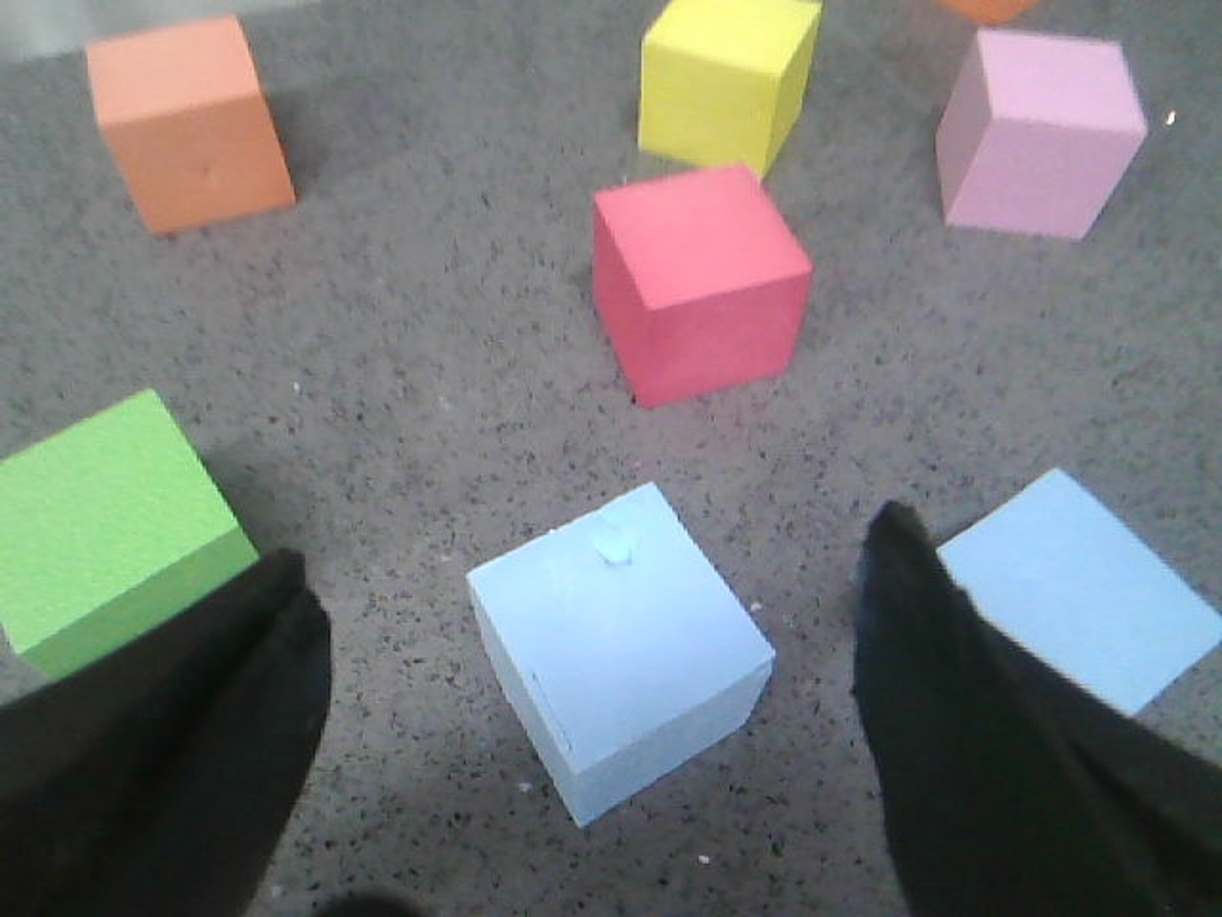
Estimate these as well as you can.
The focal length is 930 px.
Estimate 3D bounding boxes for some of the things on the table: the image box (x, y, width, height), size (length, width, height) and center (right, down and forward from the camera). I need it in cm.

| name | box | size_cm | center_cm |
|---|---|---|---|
| light blue cube | [468, 483, 307, 342] | [6.2, 6.1, 6.0] | [0.1, 5.9, 27.0] |
| pink cube | [594, 166, 219, 241] | [6.3, 6.0, 5.9] | [3.0, -6.1, 34.8] |

